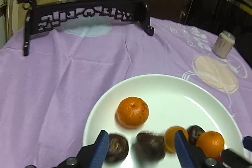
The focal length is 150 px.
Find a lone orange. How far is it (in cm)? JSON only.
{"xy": [132, 112], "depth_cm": 19.9}
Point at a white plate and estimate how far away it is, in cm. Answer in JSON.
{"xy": [189, 96], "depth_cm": 27.5}
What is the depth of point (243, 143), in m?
0.161
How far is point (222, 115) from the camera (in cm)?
25.2
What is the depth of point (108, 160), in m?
0.166
